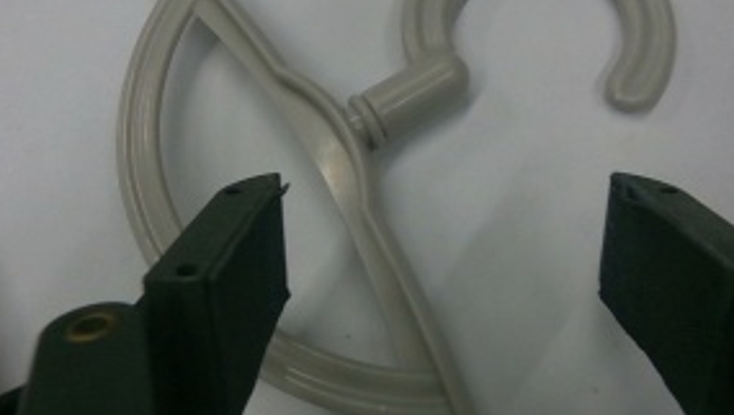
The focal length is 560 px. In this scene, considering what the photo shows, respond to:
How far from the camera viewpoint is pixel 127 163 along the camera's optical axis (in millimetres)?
133

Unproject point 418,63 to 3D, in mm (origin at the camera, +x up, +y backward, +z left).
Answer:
(34, -130, -12)

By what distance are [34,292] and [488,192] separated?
4.24 inches

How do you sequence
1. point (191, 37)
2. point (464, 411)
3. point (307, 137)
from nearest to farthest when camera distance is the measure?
point (464, 411) → point (307, 137) → point (191, 37)

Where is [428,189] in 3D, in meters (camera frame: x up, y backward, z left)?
(0.004, -0.128, -0.014)

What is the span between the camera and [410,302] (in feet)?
0.37

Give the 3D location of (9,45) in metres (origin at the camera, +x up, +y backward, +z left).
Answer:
(0.045, -0.159, 0.100)

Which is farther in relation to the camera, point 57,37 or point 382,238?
point 57,37

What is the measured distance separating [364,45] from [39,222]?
9.1 cm

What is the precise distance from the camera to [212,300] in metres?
0.07

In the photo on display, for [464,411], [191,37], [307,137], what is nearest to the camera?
[464,411]

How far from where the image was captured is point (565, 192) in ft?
0.41

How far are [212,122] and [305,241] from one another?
4.0 cm

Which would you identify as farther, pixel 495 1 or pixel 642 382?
pixel 495 1

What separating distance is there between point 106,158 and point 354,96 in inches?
2.57

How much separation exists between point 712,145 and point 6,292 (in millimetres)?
167

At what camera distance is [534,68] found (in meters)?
0.13

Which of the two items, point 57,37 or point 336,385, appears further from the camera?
point 57,37

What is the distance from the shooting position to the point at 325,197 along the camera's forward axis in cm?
13.1

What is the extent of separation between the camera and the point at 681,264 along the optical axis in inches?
2.89

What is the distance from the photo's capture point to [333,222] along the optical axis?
0.425 feet

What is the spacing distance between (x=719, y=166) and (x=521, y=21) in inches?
2.27

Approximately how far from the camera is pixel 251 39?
0.445 feet
